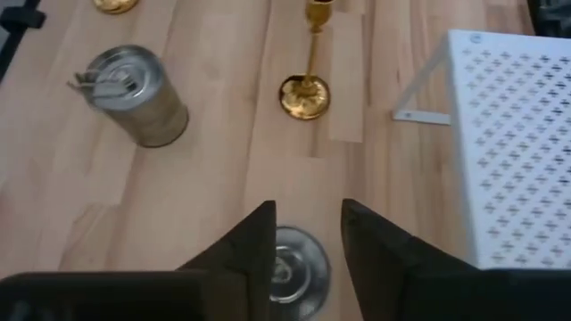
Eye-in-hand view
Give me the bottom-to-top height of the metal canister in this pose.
9.1 centimeters.
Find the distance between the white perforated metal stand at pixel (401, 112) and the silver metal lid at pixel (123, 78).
31.7 centimeters.
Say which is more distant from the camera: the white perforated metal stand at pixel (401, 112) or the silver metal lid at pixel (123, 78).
The white perforated metal stand.
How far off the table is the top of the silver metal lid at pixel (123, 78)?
9.1 centimeters.
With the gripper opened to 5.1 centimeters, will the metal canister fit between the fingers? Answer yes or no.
No.
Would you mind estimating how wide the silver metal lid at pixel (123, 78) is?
7.6 centimeters.
